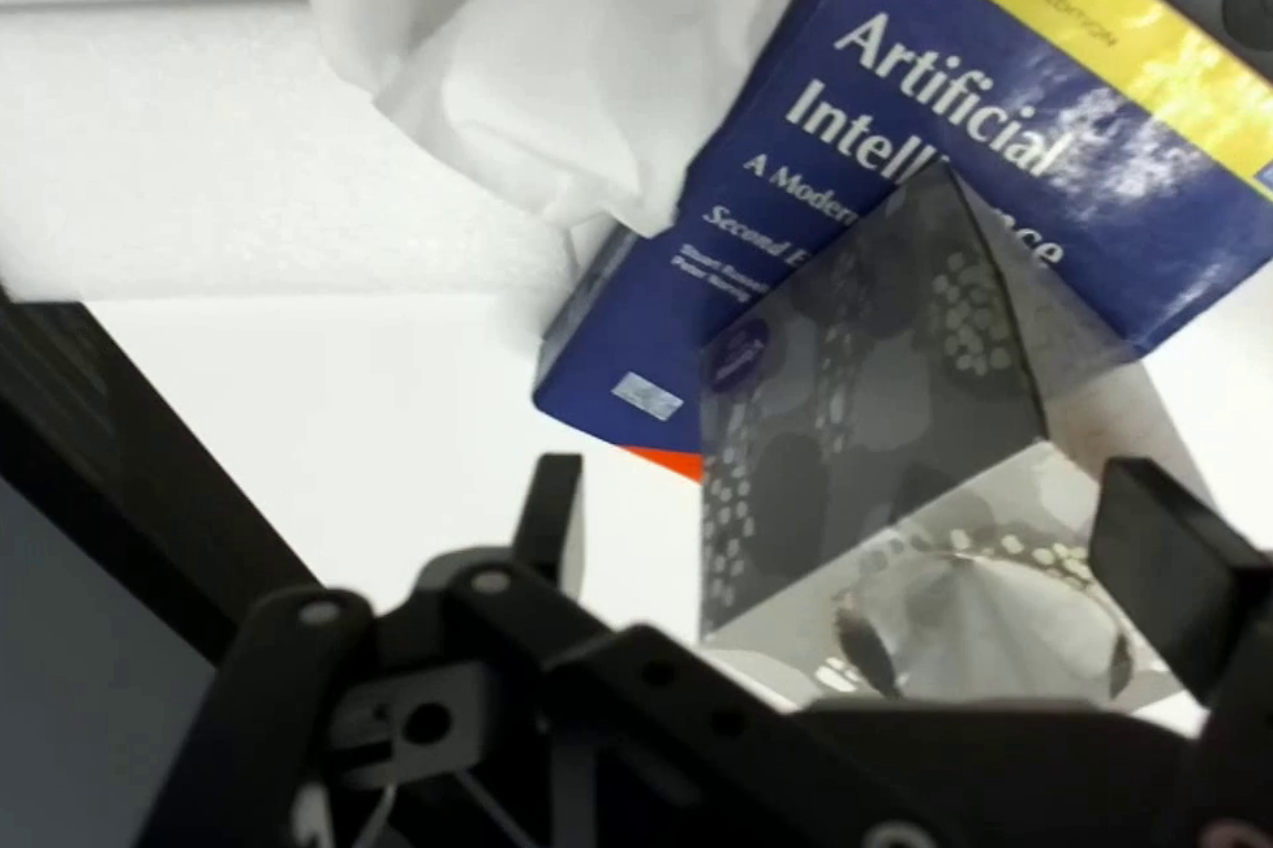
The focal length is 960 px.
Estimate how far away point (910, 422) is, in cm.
22.8
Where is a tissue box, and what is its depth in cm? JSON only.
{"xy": [925, 390], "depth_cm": 23.0}
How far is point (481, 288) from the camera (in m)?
0.383
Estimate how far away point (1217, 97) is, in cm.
28.4
